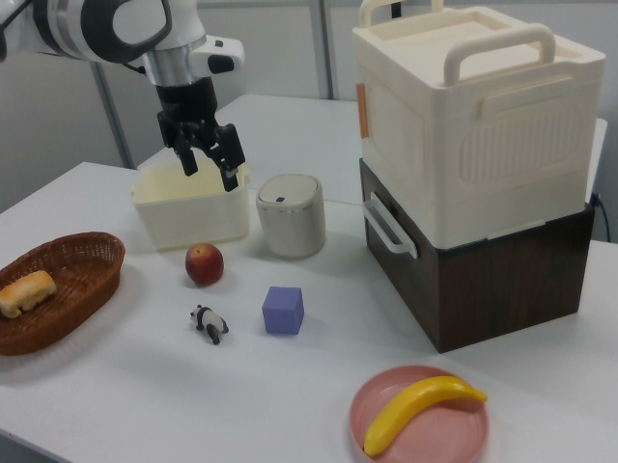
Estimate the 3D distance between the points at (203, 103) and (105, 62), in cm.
14.9
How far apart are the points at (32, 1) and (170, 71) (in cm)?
16.8
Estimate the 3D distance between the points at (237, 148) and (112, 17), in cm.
23.8
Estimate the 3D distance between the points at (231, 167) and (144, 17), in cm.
22.7
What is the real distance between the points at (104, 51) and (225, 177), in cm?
24.9
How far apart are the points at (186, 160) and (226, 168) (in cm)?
10.1
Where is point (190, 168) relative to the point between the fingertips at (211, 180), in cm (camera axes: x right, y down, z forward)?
-3.6, -2.1, 1.8
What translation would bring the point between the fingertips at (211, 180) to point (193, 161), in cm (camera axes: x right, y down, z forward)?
-3.1, -3.1, 1.9
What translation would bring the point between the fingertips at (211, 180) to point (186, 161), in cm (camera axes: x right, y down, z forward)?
-4.0, -3.0, 0.8
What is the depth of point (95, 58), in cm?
65.6
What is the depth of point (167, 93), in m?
0.76
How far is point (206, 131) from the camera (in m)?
0.80
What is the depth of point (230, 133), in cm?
78.8
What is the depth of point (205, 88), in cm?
77.3
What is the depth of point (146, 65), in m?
0.75
